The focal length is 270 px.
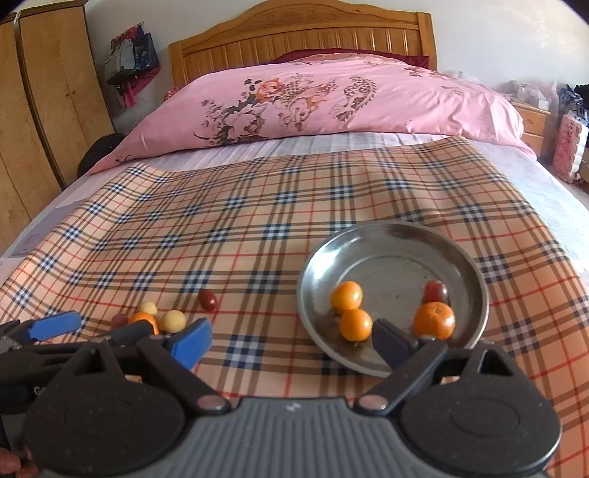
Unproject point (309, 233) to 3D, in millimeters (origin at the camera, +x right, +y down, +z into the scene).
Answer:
(23, -37, 397)

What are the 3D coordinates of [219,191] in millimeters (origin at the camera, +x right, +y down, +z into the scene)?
(-154, -140, 550)

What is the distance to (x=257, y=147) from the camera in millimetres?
772

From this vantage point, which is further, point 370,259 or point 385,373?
point 370,259

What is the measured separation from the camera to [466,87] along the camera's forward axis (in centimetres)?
79.2

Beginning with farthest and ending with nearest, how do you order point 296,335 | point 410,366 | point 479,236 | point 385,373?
point 479,236, point 296,335, point 385,373, point 410,366

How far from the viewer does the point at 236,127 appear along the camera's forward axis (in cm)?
77.8

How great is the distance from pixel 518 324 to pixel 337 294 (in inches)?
8.36

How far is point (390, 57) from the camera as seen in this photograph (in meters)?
1.377

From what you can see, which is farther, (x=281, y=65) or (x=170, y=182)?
(x=281, y=65)

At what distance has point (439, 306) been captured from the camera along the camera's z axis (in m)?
0.240

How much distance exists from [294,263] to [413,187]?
0.243 m

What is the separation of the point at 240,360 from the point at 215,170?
53.8 cm

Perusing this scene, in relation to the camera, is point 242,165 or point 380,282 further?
point 242,165

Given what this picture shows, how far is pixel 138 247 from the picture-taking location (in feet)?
1.507

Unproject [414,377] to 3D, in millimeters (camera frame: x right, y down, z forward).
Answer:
(33, 32, 65)

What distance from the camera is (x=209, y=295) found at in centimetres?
31.8

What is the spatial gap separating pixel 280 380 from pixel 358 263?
0.567 ft

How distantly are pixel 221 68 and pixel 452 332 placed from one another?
2157mm

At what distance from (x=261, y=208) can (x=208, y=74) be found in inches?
30.74

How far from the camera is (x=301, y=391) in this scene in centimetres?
23.1

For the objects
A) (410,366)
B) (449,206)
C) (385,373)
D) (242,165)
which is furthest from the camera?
(242,165)

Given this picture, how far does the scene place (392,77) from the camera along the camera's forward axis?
32.20 inches
